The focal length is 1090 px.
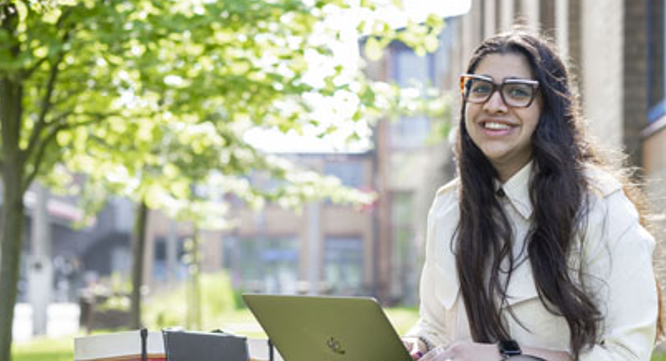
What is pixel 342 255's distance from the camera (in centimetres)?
4352

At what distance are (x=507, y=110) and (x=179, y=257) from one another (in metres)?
47.2

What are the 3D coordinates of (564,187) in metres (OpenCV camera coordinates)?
(0.71, 0.02, 3.37)

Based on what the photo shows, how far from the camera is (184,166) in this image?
12.8 metres

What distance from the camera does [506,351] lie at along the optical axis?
3.24 meters

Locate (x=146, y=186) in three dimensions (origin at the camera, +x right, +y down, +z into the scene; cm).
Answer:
(-178, 6, 1034)

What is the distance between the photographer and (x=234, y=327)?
17.2 m

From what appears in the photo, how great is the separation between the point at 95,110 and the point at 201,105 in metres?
1.32

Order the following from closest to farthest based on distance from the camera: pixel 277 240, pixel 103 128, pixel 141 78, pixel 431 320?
1. pixel 431 320
2. pixel 141 78
3. pixel 103 128
4. pixel 277 240

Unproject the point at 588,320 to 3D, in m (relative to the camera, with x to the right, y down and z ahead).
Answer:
(0.76, 0.42, 3.24)

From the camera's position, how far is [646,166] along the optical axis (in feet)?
33.4

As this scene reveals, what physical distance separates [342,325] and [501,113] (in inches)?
35.4

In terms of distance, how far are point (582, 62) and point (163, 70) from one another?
21.7 ft

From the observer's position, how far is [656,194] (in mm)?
9494

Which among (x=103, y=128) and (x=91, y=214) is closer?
(x=103, y=128)

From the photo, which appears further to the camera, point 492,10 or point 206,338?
point 492,10

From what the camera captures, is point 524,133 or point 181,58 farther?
point 181,58

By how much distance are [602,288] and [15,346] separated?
10668 mm

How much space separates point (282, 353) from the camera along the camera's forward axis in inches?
137

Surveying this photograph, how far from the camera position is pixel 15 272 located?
784 cm

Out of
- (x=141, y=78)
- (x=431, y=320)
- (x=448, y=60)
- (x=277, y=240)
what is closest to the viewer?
(x=431, y=320)

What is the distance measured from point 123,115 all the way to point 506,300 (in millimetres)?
4942

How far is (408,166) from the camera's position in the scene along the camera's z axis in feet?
123
